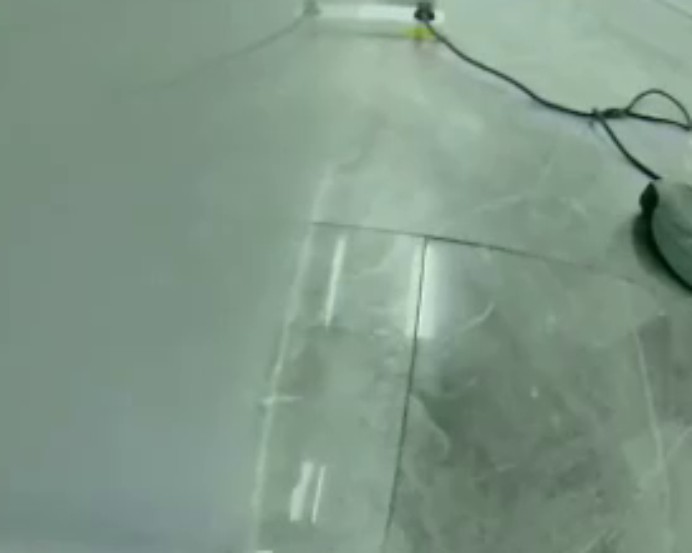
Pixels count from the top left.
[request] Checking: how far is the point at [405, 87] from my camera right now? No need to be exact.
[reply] 54 cm
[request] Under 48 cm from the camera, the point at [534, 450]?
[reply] Yes
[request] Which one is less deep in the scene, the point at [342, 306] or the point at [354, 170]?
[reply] The point at [342, 306]
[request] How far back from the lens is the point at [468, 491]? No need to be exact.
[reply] 22 cm
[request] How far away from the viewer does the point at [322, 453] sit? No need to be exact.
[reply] 23 cm
